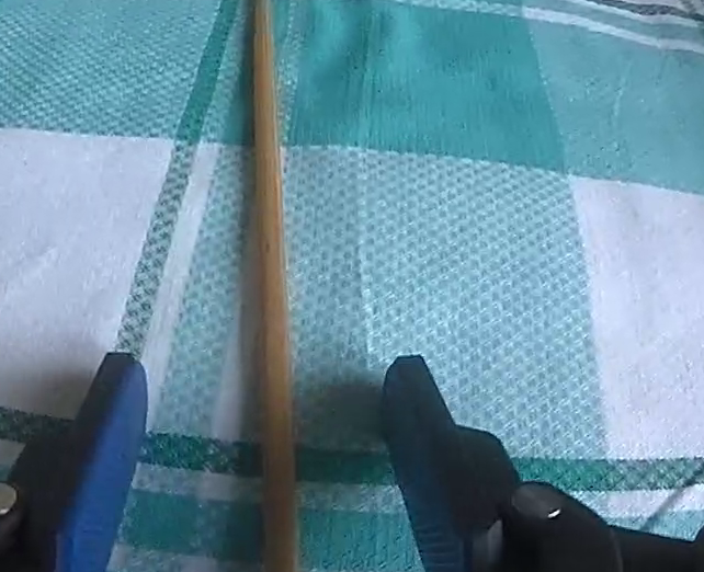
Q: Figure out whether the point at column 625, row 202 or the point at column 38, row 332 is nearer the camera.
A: point at column 38, row 332
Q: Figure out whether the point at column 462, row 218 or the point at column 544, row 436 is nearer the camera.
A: point at column 544, row 436
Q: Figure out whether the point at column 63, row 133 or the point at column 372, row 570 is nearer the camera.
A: point at column 372, row 570
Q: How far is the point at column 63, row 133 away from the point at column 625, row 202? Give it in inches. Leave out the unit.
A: 5.9
